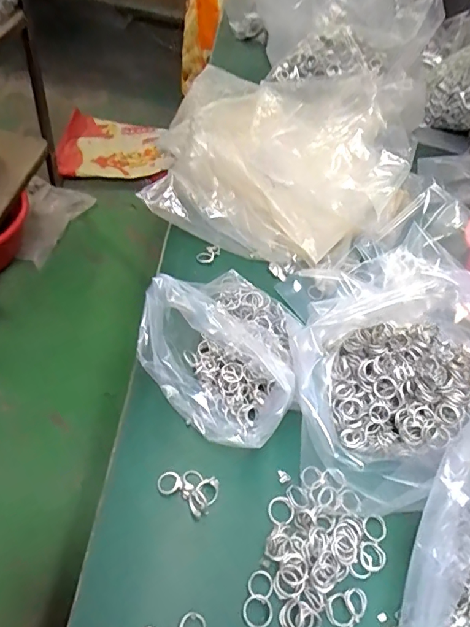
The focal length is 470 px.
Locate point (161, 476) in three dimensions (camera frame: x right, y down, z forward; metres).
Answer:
(-0.063, 0.139, 0.398)

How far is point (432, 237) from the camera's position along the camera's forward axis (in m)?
0.617

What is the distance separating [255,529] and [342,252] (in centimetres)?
35.7

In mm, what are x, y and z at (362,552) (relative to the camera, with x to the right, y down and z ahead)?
(106, 199, 389)

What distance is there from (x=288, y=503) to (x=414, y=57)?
0.783 metres

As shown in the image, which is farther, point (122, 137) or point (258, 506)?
point (122, 137)

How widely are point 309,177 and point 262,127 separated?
14.3 cm

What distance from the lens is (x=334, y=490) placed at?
0.417 meters

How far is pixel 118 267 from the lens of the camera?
1522mm

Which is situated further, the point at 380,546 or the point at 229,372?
the point at 229,372

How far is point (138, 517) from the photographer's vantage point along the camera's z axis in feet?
1.245

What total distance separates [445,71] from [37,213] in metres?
1.174

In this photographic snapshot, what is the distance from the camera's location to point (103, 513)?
1.231ft

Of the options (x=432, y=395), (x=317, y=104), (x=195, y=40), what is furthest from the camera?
(x=195, y=40)

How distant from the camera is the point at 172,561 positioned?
1.208 feet

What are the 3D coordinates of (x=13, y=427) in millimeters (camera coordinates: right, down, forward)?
(-568, 294, 1200)

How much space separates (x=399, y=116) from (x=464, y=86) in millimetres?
178

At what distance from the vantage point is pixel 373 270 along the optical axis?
58.1 centimetres

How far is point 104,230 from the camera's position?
5.008 ft

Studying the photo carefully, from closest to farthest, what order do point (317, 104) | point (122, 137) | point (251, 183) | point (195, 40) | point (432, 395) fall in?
1. point (432, 395)
2. point (251, 183)
3. point (317, 104)
4. point (195, 40)
5. point (122, 137)

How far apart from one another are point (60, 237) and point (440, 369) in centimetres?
130.0

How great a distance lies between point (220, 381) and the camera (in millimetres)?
456

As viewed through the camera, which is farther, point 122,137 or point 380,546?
point 122,137
